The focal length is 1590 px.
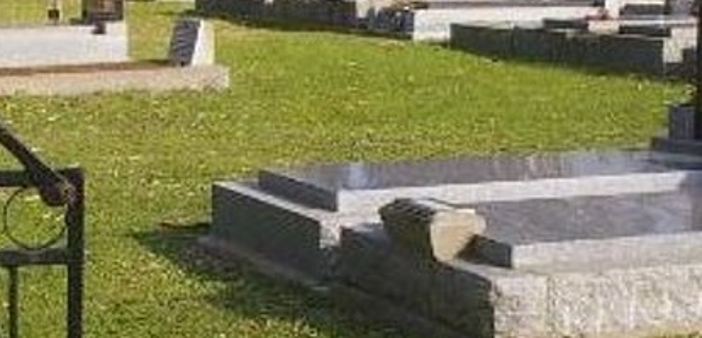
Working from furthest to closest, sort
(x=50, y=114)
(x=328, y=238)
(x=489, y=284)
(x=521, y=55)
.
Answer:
(x=521, y=55) > (x=50, y=114) > (x=328, y=238) > (x=489, y=284)

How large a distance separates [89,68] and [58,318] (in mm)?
9091

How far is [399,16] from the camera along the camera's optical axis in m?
22.5

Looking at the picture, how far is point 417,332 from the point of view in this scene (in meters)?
6.75

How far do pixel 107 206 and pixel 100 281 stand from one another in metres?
1.95

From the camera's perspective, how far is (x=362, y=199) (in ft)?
25.5

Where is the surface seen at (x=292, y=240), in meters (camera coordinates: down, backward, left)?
(0.35, -7.82, 0.29)

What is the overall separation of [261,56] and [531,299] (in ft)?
43.5

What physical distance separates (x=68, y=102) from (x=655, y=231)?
8.40 meters

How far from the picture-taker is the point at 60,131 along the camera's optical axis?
12.8 m

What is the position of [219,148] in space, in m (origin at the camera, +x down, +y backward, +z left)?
(-0.15, -12.02, 0.99)

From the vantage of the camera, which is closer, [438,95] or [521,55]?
[438,95]

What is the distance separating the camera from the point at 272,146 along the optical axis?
1213cm

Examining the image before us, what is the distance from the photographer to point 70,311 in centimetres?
345

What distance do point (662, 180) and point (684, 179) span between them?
16cm

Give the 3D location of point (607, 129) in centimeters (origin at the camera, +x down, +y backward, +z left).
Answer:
(-32, -1305, -209)

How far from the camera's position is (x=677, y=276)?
680 cm

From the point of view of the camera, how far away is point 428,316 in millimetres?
6782

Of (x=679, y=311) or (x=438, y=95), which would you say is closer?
(x=679, y=311)

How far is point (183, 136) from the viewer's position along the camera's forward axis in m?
12.6

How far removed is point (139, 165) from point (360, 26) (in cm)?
1302

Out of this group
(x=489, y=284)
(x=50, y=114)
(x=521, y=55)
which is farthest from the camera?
(x=521, y=55)

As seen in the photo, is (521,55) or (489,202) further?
(521,55)
